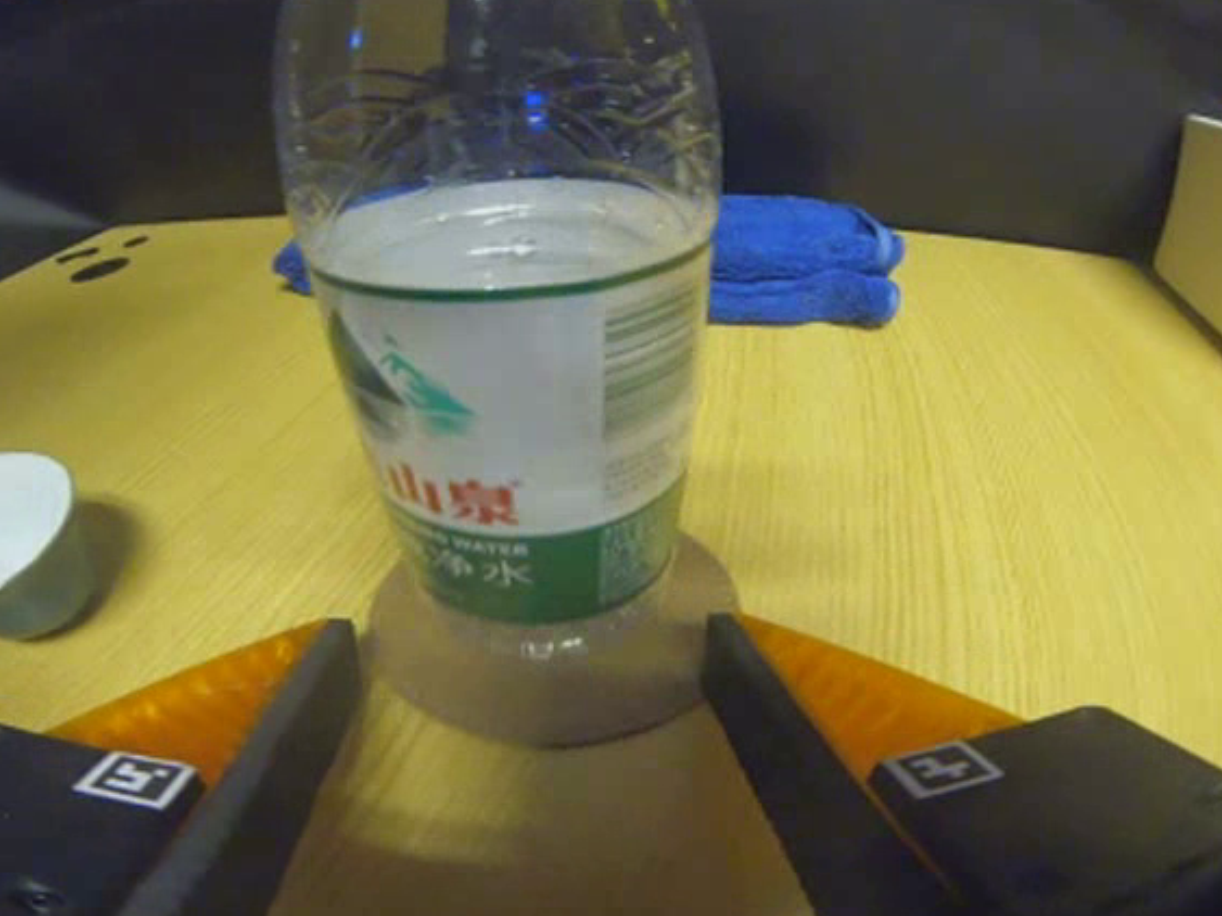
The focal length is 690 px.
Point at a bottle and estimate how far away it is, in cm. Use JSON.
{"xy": [493, 61], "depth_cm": 7.6}
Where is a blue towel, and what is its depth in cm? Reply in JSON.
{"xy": [804, 252], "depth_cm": 31.0}
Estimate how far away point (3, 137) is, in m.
0.457
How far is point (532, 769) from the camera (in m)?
0.130
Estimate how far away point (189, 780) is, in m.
0.074
